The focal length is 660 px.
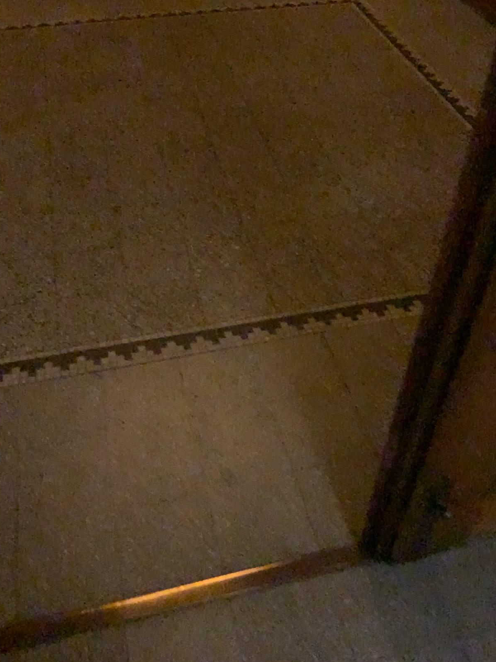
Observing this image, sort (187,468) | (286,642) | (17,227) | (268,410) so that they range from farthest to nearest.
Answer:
(17,227), (268,410), (187,468), (286,642)

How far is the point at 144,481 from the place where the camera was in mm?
1466

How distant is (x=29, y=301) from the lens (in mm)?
1871

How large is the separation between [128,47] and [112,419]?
7.19ft

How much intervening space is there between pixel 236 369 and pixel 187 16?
7.97ft

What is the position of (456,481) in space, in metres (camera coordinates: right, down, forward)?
(0.37, 0.26, 1.17)

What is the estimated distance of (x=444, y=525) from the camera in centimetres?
132

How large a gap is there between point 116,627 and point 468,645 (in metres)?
0.66

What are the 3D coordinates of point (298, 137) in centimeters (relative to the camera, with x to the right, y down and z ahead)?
(20, -75, 254)

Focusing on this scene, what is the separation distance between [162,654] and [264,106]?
2.14 metres

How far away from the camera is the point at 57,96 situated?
9.02 ft

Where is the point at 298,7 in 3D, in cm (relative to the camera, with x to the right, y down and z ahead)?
(27, -173, 349)

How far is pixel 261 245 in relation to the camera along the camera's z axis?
2.06 m

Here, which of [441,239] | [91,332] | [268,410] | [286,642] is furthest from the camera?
[91,332]

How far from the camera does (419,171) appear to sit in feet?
7.74

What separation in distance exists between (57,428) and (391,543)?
31.4 inches

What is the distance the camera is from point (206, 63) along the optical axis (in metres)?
2.99

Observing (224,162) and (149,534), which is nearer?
(149,534)

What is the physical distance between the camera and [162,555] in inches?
52.9

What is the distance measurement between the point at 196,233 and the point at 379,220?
60 centimetres

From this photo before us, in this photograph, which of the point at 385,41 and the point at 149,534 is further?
the point at 385,41

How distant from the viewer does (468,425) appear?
0.98 metres

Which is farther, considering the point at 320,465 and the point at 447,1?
the point at 447,1
